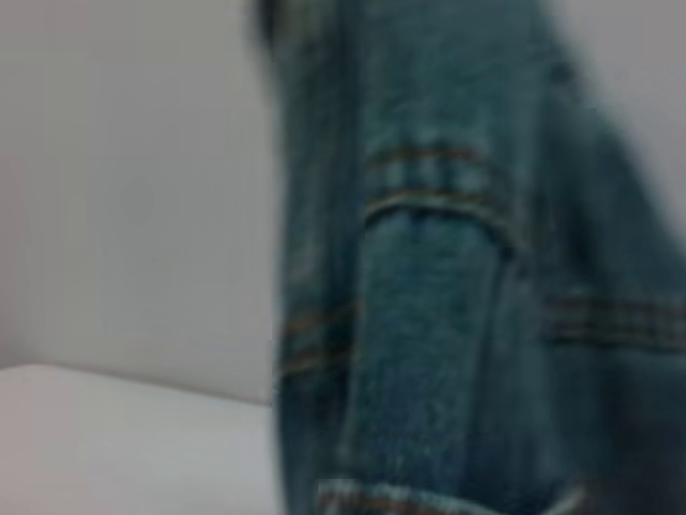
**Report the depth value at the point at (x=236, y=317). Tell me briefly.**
Around 23.0 inches.

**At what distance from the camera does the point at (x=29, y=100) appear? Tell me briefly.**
Approximately 25.0 inches.

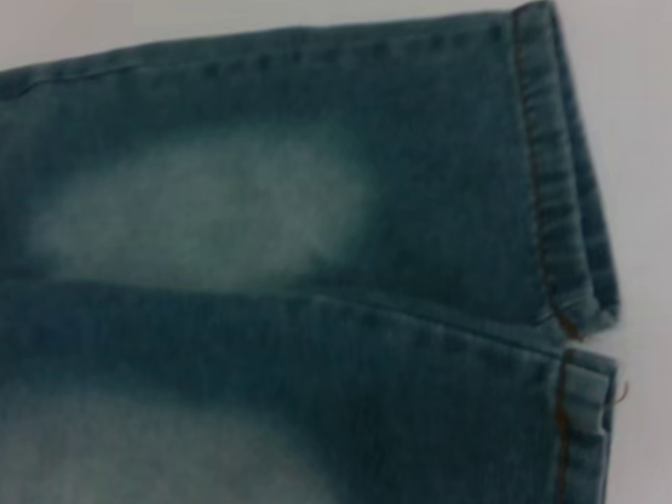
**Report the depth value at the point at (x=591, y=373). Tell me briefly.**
Around 10.4 inches.

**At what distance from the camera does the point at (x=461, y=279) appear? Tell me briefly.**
Approximately 11.7 inches.

